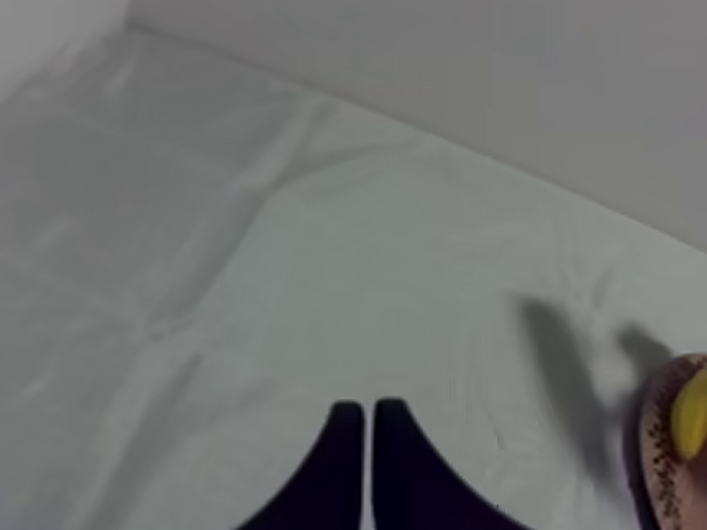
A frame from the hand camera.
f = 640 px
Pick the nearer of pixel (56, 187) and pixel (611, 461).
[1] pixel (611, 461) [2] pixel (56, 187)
1
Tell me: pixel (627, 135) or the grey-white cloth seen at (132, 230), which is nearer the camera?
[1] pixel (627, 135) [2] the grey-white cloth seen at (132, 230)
2
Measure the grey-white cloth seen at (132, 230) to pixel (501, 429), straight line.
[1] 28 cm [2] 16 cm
1
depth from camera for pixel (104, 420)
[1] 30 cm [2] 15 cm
1
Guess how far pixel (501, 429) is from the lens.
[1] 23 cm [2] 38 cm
2
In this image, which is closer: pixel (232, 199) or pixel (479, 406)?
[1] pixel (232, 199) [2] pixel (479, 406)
2
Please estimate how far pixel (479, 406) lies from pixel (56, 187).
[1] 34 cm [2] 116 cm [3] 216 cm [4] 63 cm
1
